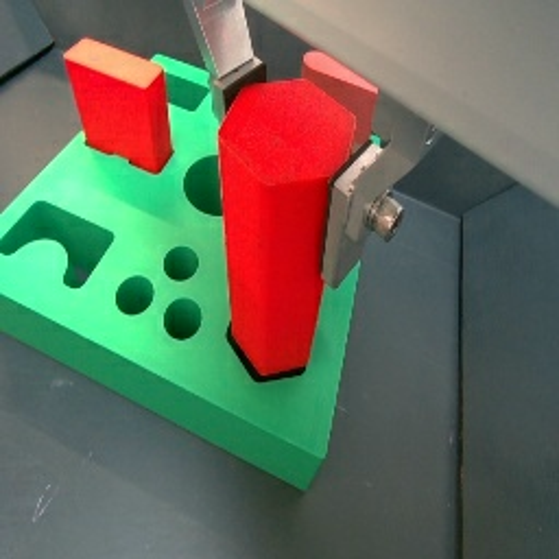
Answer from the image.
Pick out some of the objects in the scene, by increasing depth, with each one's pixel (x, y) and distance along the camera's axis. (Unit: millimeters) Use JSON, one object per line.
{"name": "red rounded block", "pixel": [280, 145], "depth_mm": 122}
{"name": "green board with holes", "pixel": [112, 269], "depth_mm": 209}
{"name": "red rectangular block", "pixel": [121, 97], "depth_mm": 226}
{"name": "red rounded block", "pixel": [326, 73], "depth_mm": 253}

